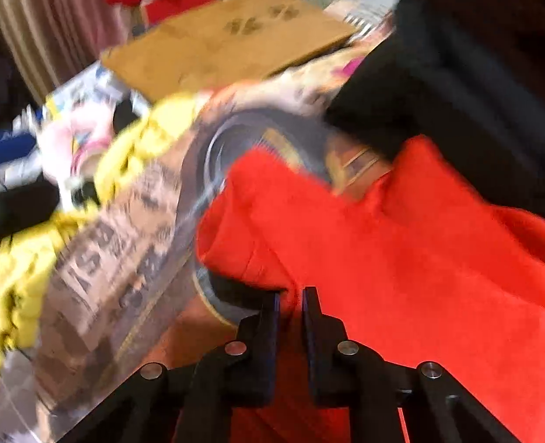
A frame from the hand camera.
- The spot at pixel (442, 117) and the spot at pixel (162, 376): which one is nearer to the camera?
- the spot at pixel (162, 376)
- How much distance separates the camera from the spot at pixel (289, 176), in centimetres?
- 14.6 centimetres
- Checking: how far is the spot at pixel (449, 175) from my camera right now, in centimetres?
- 14.0 centimetres
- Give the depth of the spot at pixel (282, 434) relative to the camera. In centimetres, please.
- 10.1 centimetres
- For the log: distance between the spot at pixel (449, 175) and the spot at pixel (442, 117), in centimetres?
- 5.0 centimetres
